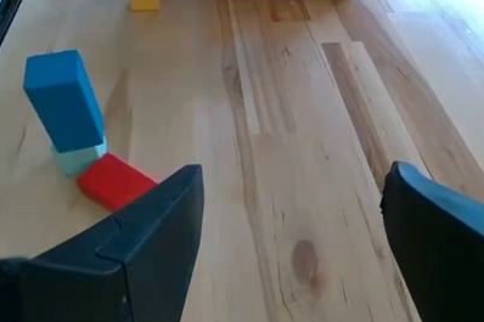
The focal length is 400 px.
- Do you know how far the fingertips are from the blue block @ (61,92)?
- 17.5 cm
- How far ahead along the tool axis is the red bar @ (116,182) from the TCP?
- 13.8 cm
- how much left or right till im lined up with the red bar @ (116,182)
- left by 10.7 cm
- From the gripper's perspective, how far above or below its aim is the red bar @ (116,182)?
- down by 8.3 cm
